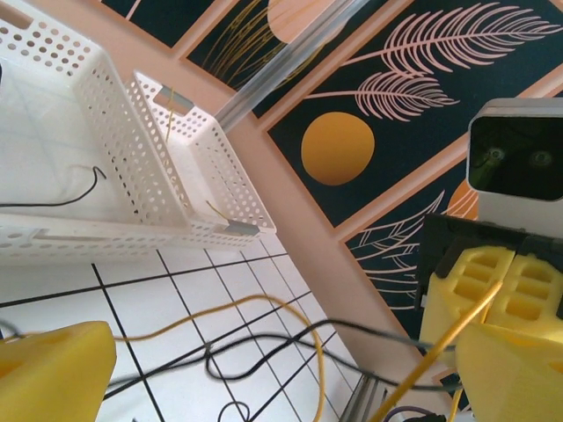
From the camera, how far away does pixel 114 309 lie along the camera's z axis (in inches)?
13.89

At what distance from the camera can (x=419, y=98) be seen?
76.3 cm

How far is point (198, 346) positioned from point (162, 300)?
0.229 ft

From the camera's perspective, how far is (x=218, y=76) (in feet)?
2.661

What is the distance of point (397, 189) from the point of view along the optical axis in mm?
779

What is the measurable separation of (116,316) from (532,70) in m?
0.834

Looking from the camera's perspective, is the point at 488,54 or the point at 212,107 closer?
the point at 488,54

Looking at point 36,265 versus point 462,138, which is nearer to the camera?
point 36,265

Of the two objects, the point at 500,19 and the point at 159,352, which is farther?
the point at 500,19

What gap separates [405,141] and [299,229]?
1.048 ft

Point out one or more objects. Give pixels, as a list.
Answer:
- black cable [268, 359]
- yellow cable [259, 297]

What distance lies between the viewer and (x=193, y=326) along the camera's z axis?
0.426 m

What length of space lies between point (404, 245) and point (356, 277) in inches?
5.10

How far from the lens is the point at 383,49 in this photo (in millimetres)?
794

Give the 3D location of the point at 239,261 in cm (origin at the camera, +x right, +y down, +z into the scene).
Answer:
(-7.0, 8.5, 61.0)

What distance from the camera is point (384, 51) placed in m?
0.793

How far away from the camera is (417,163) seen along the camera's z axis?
0.763m

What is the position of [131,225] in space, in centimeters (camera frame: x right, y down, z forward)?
(-13.8, 1.2, 32.3)
